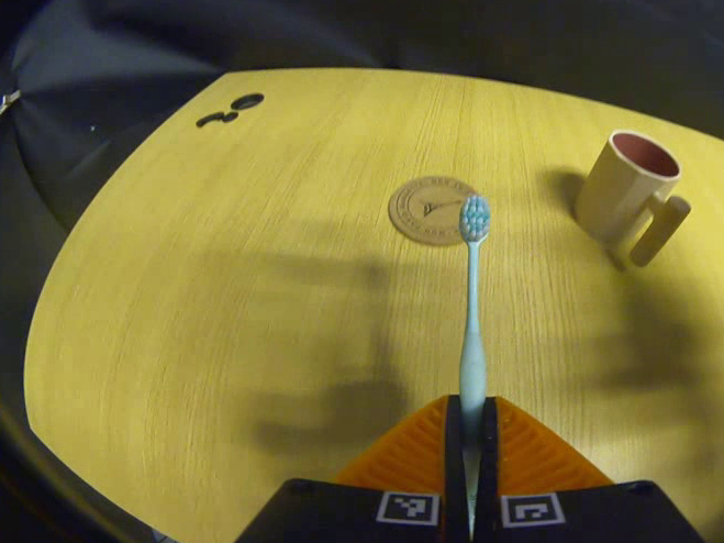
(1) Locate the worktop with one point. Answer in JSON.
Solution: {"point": [212, 284]}
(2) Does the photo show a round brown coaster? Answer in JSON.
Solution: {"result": true}
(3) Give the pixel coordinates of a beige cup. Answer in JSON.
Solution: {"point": [625, 191]}
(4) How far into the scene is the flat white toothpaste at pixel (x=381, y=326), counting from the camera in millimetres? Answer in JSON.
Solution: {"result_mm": null}
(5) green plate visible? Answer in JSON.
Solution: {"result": false}
